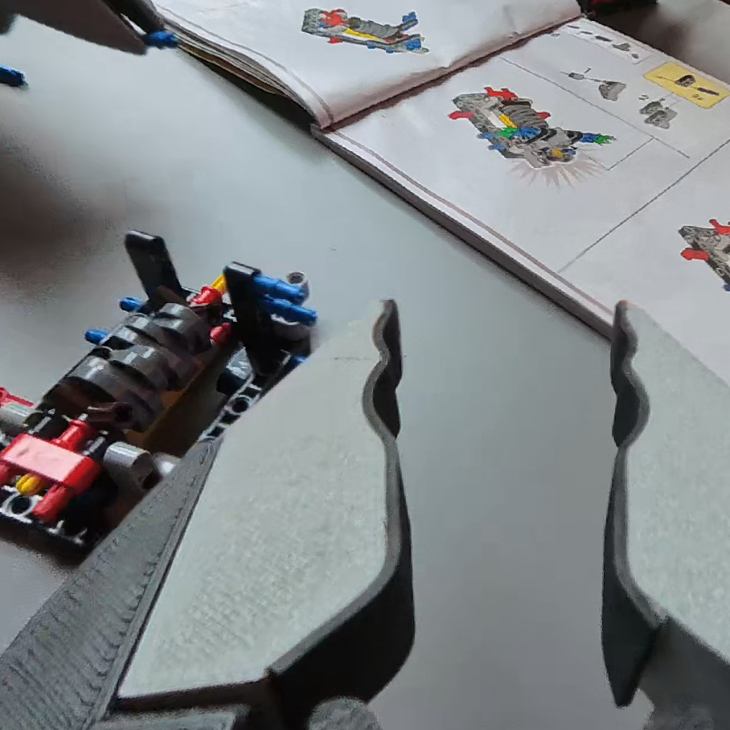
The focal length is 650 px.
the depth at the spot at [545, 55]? around 33.9 centimetres
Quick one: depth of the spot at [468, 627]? around 16.6 centimetres
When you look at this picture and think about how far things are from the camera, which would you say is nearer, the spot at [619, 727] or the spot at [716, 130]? the spot at [619, 727]
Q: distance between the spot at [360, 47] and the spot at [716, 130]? around 18.3 centimetres
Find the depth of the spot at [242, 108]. around 32.3 centimetres
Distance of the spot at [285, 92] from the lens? around 30.5 centimetres
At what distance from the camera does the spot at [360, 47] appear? around 33.5 centimetres
